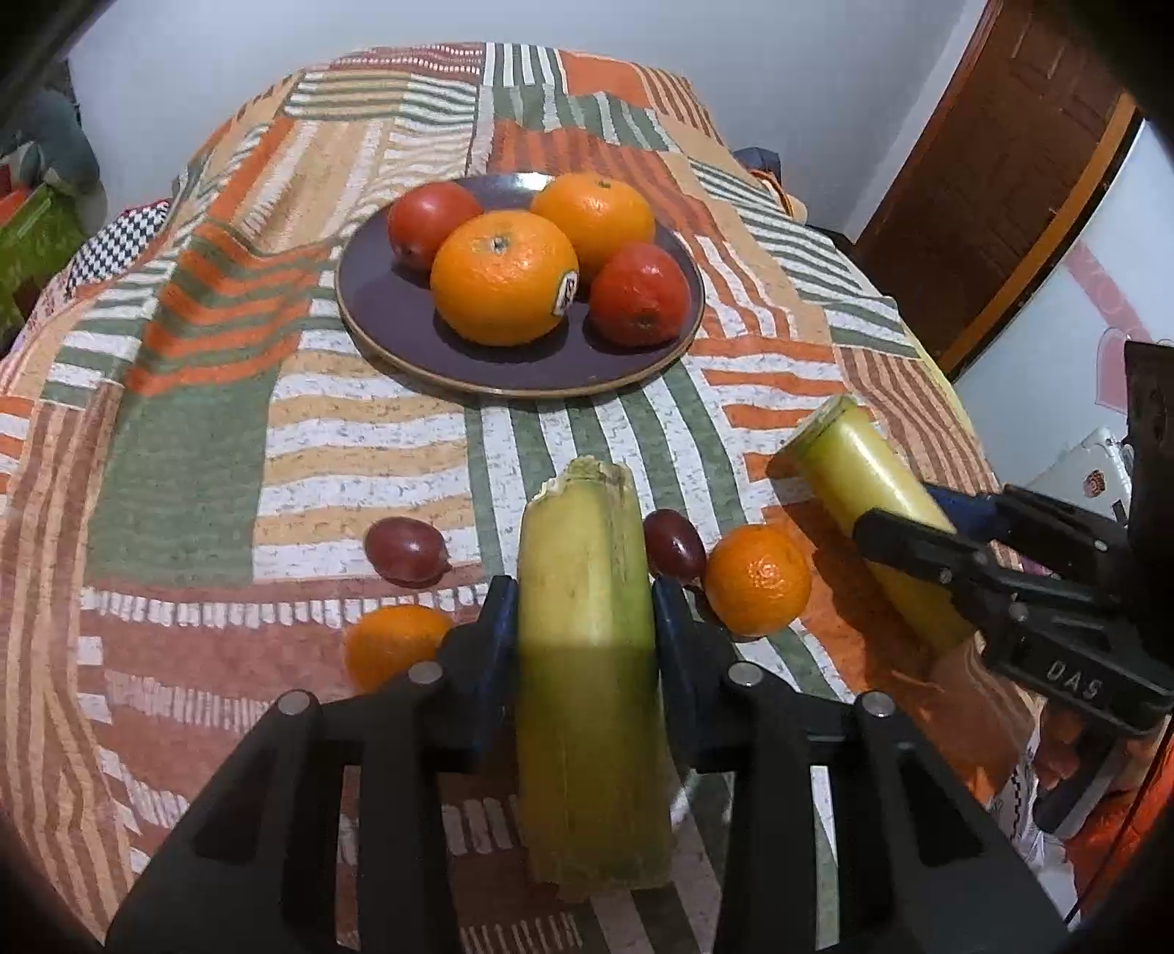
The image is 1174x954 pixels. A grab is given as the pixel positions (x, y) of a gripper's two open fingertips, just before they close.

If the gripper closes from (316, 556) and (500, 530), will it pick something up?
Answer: Yes

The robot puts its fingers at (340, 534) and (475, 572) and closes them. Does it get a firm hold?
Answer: Yes

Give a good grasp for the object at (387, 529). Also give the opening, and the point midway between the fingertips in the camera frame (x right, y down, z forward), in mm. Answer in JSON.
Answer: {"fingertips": [[321, 528], [501, 575]], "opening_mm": 64, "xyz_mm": [-59, 25, 135]}

